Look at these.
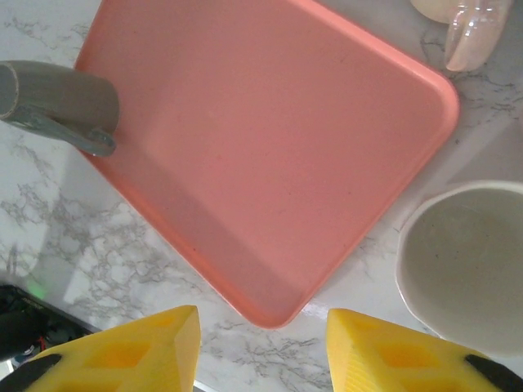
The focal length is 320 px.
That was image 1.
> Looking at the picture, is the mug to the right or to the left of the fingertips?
Left.
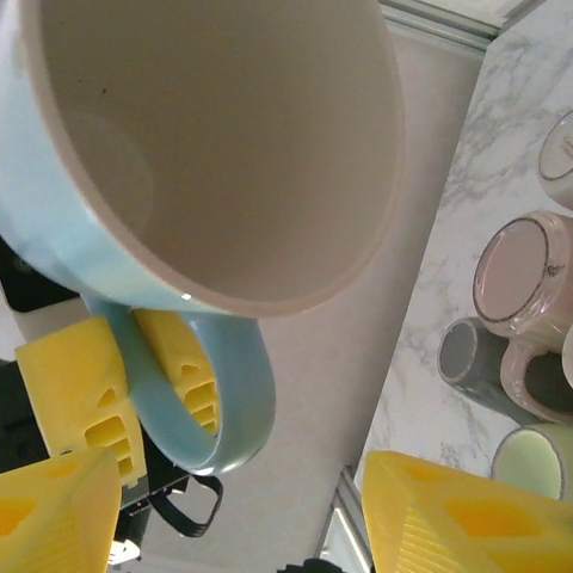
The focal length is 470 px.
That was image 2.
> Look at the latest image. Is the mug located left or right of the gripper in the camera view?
Right.
